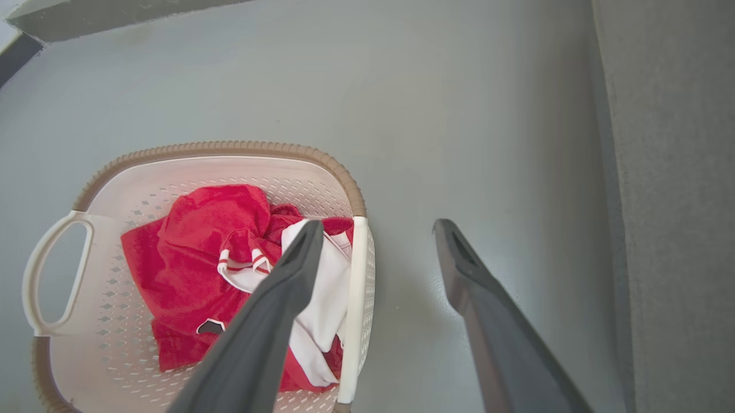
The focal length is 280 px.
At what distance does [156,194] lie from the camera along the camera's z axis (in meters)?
0.274

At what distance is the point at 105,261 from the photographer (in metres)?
0.256

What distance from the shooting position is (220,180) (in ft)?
0.878

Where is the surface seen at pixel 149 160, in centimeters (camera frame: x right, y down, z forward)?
(-19.8, -4.1, 24.9)

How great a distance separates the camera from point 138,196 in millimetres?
269

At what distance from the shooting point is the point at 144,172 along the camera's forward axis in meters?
0.256

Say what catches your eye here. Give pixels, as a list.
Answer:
- basket [218,147]

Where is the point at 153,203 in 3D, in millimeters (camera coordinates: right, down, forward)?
(-215, -2, 276)

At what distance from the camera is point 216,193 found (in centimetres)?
27.2

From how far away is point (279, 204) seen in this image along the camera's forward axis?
0.944 ft

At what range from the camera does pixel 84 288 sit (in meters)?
0.240
